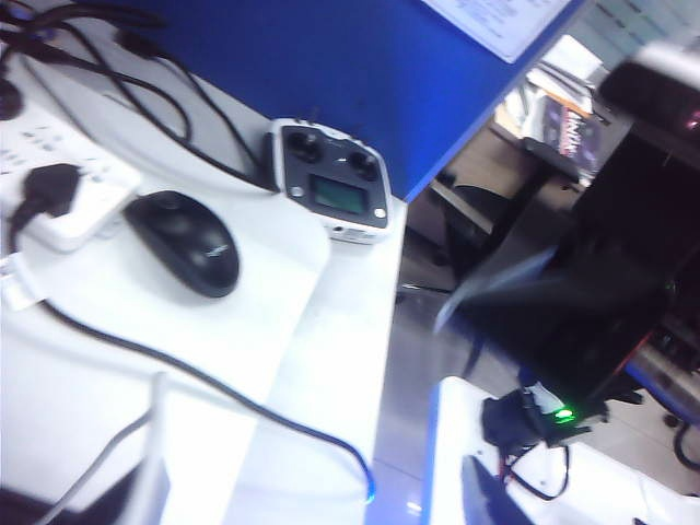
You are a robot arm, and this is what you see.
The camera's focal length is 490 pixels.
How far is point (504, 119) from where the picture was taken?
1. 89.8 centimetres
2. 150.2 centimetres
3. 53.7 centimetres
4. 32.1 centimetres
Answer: 2
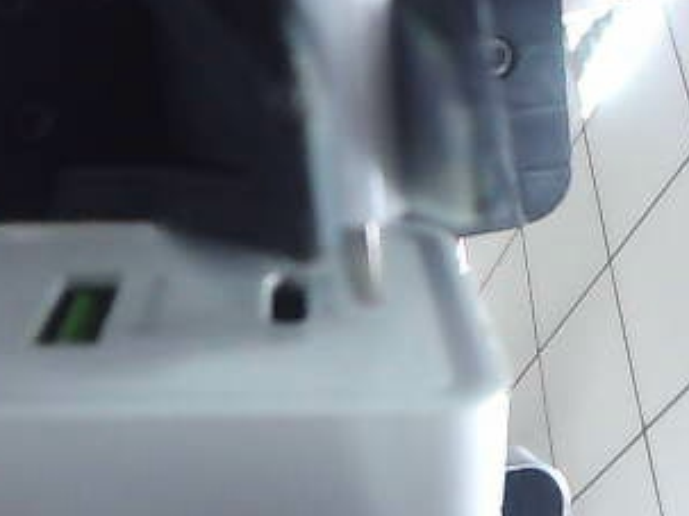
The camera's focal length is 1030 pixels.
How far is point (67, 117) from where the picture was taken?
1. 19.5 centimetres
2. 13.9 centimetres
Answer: 2
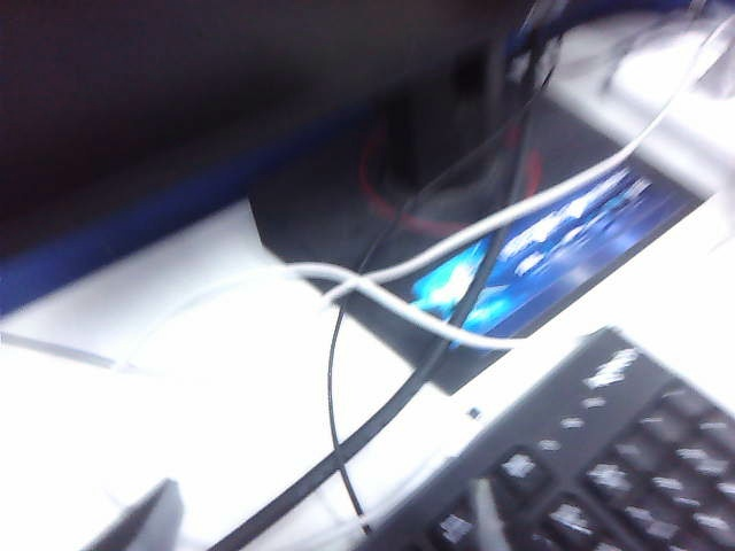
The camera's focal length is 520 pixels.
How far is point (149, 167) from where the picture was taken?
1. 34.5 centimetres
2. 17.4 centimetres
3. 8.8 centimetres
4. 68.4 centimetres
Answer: 2
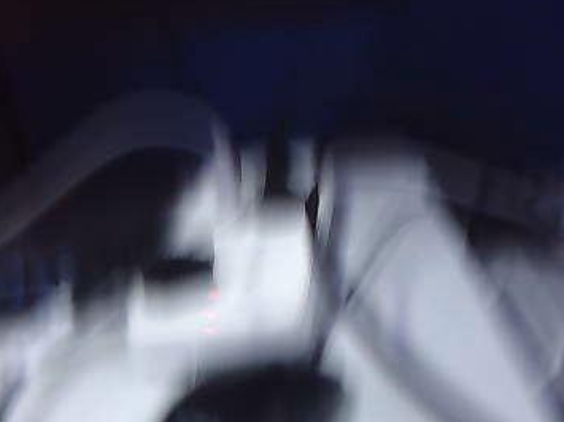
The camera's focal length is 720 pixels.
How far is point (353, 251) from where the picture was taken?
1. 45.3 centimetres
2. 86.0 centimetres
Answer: 1
